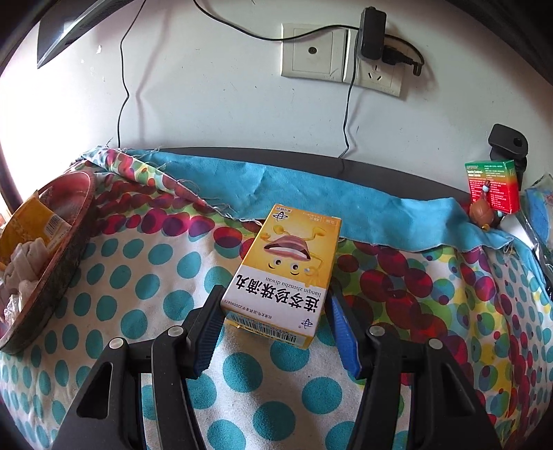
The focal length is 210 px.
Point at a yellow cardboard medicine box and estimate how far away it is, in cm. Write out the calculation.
Pixel: (283, 273)
Edge pixels: (243, 259), (328, 285)
Apparent size = sqrt((328 - 243)**2 + (285 - 259)**2) = 89 px
Actual size ~ 4.9 cm
Distance = focal length * actual size / apparent size = 210 * 4.9 / 89 = 11.6 cm
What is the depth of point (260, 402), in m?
0.093
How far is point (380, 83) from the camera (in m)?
0.206
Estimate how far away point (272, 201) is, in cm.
21.7
